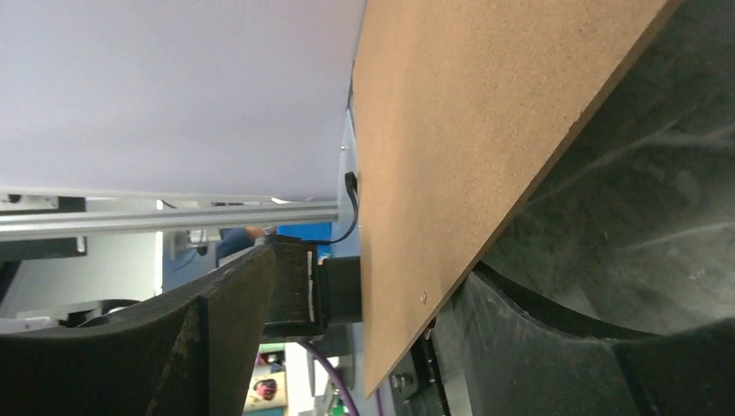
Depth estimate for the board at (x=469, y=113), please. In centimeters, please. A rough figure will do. The board at (x=469, y=113) sits about 13 cm away.
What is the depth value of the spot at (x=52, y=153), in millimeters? Roughly 546 mm.
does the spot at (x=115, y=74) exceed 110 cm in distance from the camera No
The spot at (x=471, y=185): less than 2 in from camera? No
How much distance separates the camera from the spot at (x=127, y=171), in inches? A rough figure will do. 24 in from the camera.
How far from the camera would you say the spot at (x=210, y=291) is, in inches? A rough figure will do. Somewhere near 4 in.
